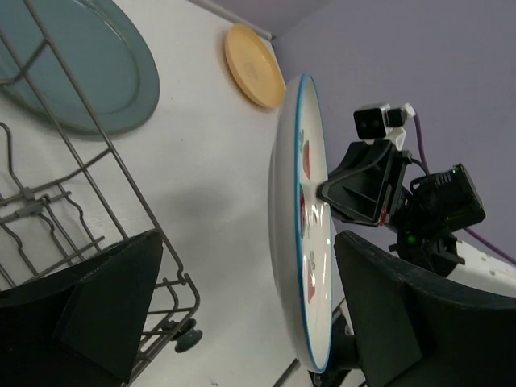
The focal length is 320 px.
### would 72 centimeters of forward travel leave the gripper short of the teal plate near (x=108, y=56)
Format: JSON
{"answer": false}

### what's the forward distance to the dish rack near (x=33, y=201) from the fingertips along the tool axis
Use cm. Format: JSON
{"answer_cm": 10.1}

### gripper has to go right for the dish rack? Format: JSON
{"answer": false}

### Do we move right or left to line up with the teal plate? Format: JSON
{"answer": "left"}

